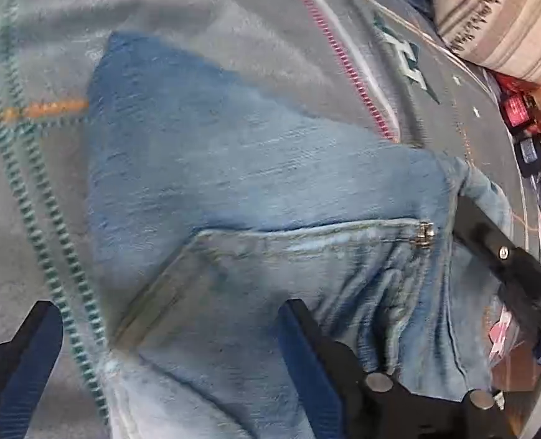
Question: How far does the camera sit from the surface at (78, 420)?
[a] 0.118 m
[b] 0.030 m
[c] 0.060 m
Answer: a

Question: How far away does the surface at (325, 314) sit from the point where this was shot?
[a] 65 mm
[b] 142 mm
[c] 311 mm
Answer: b

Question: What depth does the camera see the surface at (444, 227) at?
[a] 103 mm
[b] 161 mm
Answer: b

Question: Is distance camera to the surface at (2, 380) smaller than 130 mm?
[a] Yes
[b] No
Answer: a

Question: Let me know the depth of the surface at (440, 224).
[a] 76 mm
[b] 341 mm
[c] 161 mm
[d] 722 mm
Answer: c

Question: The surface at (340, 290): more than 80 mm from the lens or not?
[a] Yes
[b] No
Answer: a

